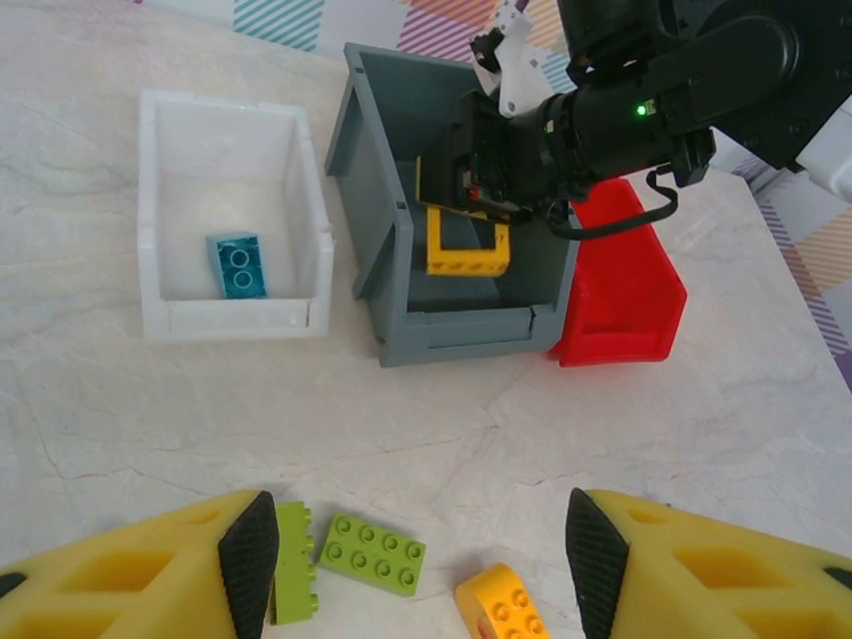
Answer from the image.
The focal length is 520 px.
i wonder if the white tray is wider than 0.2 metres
Nope.

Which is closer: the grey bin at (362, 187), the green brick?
The green brick is nearer.

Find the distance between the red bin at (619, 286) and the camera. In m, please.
I'd estimate 0.524 metres.

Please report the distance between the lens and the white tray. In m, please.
Maybe 0.349 metres.

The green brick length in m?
Somewhere around 0.064 metres.

